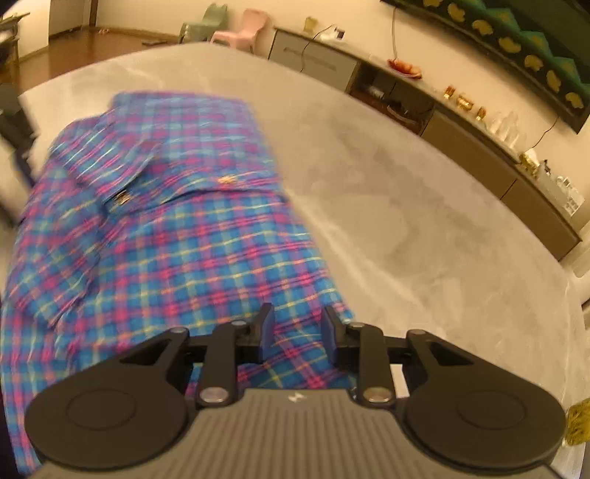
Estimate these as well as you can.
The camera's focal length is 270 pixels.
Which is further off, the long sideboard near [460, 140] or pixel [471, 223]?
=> The long sideboard near [460, 140] is further away.
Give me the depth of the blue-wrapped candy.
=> This photo doesn't show any blue-wrapped candy.
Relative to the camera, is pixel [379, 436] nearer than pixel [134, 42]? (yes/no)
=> Yes.
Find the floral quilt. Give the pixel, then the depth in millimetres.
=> I can't find the floral quilt in this picture.
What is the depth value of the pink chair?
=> Maybe 1731 millimeters.
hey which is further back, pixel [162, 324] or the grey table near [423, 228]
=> the grey table near [423, 228]
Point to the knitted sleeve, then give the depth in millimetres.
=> I don't see the knitted sleeve anywhere in the frame.
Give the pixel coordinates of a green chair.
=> [205, 22]
